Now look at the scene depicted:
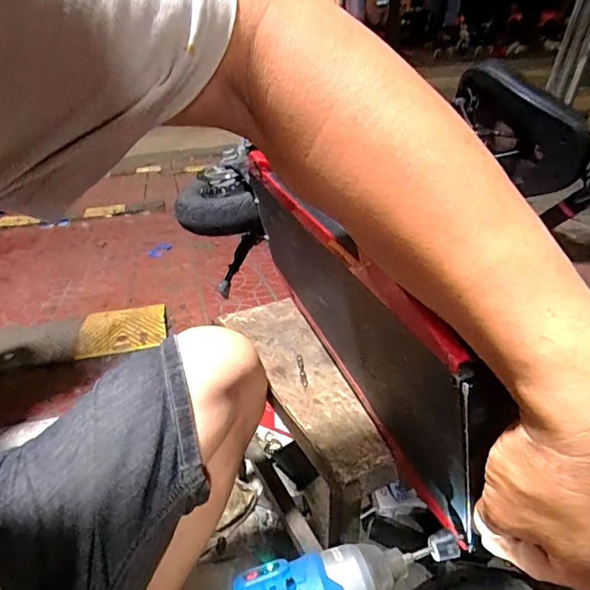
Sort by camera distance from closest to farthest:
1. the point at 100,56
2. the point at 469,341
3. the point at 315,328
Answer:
the point at 100,56, the point at 469,341, the point at 315,328

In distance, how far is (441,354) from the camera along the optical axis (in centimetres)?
25.0

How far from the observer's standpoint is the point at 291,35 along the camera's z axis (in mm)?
211

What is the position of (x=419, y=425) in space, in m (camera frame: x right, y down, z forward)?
(0.091, 0.096, 0.334)

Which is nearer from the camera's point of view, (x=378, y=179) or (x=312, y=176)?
(x=378, y=179)

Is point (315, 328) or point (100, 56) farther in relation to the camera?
point (315, 328)

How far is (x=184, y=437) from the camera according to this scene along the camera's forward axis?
0.440 meters

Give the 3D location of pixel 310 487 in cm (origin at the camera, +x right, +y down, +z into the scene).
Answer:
(2.9, 35.3, 83.2)

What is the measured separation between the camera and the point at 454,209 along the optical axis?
0.646 ft

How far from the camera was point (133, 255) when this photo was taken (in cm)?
216.2

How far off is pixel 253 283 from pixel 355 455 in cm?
128.7

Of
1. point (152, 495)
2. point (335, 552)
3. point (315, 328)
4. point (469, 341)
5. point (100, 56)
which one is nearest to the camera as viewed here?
point (100, 56)

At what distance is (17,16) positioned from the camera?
172mm

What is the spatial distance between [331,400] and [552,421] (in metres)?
0.330

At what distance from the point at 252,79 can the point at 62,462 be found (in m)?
0.385

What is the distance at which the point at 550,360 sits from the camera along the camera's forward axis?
0.190 m

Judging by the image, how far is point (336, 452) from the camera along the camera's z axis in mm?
445

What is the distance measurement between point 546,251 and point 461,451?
135mm

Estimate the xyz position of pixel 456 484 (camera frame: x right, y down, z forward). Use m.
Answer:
(0.111, 0.130, 0.311)

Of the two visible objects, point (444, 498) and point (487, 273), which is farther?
point (444, 498)

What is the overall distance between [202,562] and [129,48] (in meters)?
0.759

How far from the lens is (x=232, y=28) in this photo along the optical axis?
0.669 ft

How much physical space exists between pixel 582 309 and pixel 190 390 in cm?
35.6
